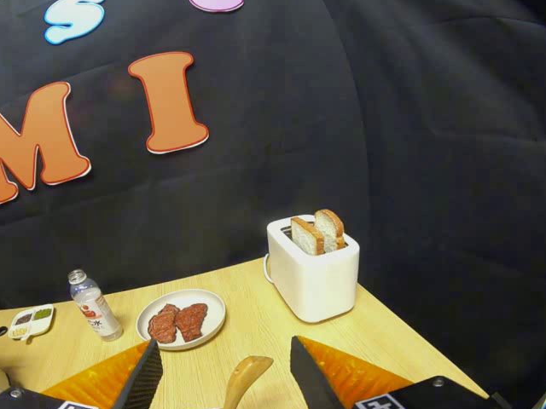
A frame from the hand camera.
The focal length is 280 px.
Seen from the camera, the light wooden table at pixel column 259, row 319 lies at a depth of five hundred fifteen millimetres.
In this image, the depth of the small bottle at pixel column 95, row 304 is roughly four hundred twenty-eight millimetres.
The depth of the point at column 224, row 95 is six hundred sixty-three millimetres.
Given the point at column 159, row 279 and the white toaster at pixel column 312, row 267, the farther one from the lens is the point at column 159, row 279.
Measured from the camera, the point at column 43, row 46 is four hundred twenty-four millimetres away.
